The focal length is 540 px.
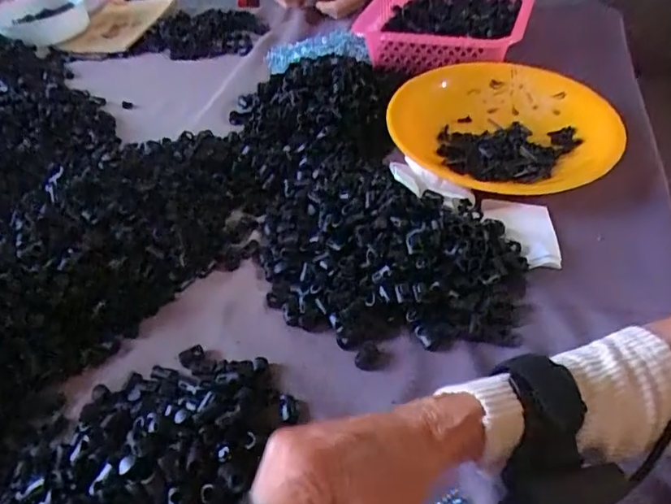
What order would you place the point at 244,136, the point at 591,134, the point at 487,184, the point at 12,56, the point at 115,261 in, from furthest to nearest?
the point at 12,56
the point at 244,136
the point at 591,134
the point at 487,184
the point at 115,261

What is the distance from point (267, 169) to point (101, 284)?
0.208 meters

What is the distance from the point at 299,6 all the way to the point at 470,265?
0.652m

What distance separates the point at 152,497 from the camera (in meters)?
0.329

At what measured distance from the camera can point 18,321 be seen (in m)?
0.435

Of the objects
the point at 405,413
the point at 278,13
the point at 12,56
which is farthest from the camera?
the point at 278,13

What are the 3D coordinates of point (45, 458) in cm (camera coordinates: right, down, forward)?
(-19.9, 14.1, 37.1)

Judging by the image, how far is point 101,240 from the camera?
48.1 centimetres

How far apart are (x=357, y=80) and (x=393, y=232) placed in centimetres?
28.4

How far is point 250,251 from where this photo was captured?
52.2cm

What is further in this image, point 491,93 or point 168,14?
point 168,14

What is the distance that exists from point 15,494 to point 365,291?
0.926 ft

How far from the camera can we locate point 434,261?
0.458 metres

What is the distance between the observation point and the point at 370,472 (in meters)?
0.240

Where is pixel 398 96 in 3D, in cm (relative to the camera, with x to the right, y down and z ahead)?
(7.4, -18.3, 63.4)

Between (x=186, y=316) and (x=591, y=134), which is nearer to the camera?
(x=186, y=316)

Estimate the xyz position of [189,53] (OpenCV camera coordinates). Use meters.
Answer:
(-0.241, -0.328, 0.890)

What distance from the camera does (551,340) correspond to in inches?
17.38

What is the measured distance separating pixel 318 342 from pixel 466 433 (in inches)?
7.67

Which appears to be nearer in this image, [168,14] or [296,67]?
[296,67]

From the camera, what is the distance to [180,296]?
491mm

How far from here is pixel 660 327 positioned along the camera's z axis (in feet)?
1.088

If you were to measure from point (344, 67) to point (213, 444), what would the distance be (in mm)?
493
